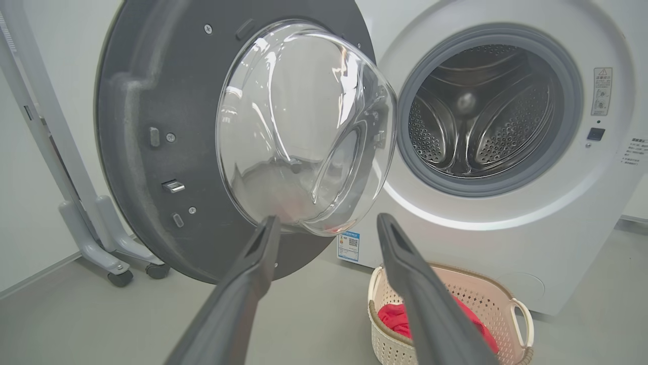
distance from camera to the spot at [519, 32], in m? Somewhere near 0.416 m.
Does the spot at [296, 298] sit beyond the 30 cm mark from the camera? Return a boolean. True
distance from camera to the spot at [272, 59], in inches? 9.5 in.
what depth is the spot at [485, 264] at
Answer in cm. Estimated at 60.4 cm.
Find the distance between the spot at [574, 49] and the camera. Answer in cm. Roughly 38.9 cm.
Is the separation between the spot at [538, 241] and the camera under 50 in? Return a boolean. True
